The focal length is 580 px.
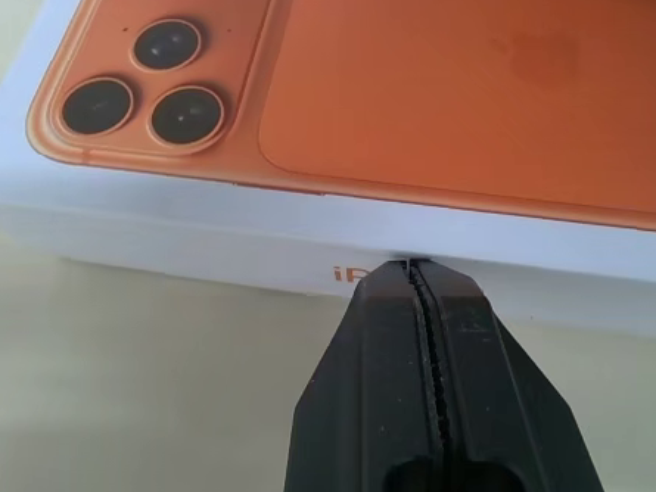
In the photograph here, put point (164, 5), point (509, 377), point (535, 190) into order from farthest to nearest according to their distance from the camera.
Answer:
point (164, 5), point (535, 190), point (509, 377)

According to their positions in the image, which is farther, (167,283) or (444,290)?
(167,283)

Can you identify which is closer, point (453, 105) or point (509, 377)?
point (509, 377)

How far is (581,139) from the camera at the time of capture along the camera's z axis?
101 mm

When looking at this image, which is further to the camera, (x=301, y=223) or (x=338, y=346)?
(x=301, y=223)

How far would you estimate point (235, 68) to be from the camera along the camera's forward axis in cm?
11.6

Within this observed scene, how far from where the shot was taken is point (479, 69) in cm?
10.9

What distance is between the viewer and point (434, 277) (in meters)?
0.086

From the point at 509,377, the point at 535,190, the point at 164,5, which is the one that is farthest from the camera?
the point at 164,5

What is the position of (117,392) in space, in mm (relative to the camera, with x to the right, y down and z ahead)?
(-46, 32, 129)

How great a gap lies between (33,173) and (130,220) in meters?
0.023

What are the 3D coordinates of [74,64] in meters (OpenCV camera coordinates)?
(-0.052, -0.037, 0.120)

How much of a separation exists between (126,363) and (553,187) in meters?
0.097

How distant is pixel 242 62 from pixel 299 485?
86 millimetres

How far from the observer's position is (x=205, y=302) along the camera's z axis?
0.137 metres

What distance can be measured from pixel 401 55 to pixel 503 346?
0.219 feet

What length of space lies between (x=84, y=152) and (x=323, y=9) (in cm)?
5.6

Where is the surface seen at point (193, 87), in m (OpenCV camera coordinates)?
(-0.026, -0.031, 0.115)

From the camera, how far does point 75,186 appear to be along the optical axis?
0.109m

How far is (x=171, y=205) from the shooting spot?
105 mm

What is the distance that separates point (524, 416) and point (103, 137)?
90 millimetres

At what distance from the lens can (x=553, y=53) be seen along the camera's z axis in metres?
0.110

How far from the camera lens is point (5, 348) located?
136 millimetres
